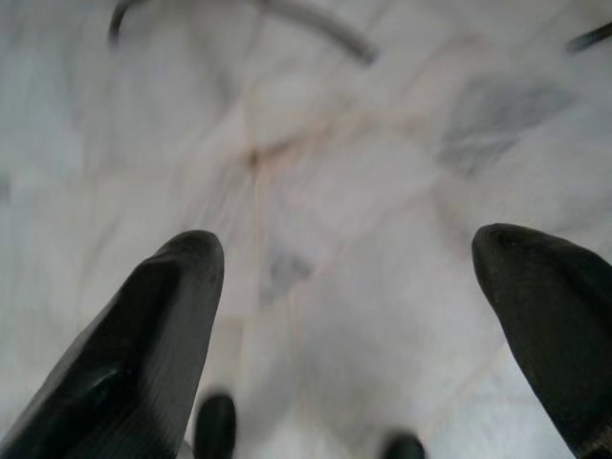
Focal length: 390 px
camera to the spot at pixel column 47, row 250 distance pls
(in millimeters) Close to 836mm.
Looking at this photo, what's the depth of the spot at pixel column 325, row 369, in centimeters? The depth is 62.4cm.
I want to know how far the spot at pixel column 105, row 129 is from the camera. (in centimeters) Roughly 88.2cm from the viewpoint.
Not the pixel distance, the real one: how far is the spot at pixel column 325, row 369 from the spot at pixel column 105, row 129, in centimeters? My estimate is 71.9cm.
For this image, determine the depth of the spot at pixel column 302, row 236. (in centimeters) Roughly 70.3cm.
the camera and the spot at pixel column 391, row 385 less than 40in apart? Yes.
